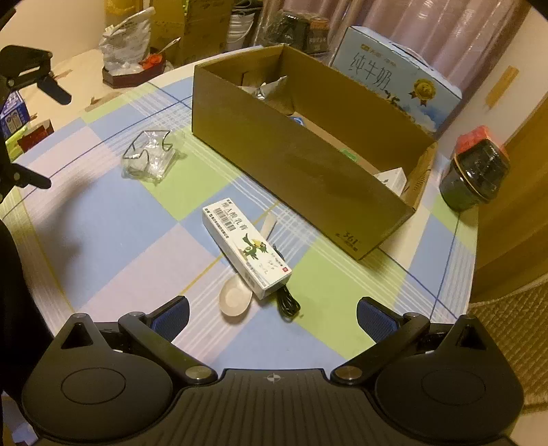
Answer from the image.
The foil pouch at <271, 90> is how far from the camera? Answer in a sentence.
From the viewpoint of this photo, the foil pouch at <271, 90> is 15.1 inches away.
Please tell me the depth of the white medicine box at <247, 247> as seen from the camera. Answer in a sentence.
The camera is separated from the white medicine box at <247, 247> by 10.8 inches.
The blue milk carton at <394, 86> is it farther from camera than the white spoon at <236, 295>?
yes
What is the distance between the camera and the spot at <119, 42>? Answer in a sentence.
Looking through the camera, the spot at <119, 42> is about 28.8 inches away.
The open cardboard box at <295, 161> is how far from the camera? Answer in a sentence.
The distance between the lens and the open cardboard box at <295, 161> is 11.7 inches.
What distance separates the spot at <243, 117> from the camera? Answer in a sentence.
From the lens, the spot at <243, 117> is about 11.7 inches away.
